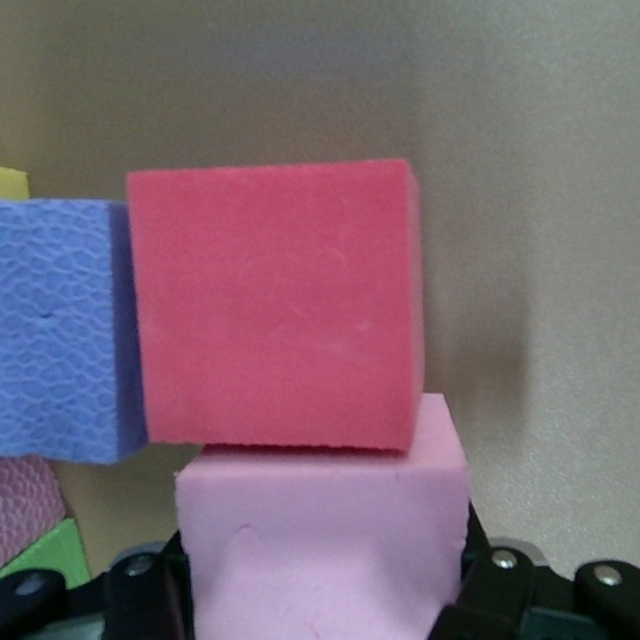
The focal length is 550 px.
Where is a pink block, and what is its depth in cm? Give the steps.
Pixel: (323, 528)
Edge pixels: (189, 556), (467, 510)
Size in pixels = √((467 − 189)² + (556 − 510)²) = 282 px
Physical size ≈ 6.1 cm
Distance from the camera = focal length × physical size ÷ size in pixels = 550 × 6.1 ÷ 282 = 11.9 cm
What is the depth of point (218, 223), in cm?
10.6
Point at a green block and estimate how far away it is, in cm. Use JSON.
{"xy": [52, 555], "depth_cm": 17.7}
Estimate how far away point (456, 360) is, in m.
0.168
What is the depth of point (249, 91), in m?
0.163
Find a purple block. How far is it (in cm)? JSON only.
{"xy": [18, 331], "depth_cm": 11.5}
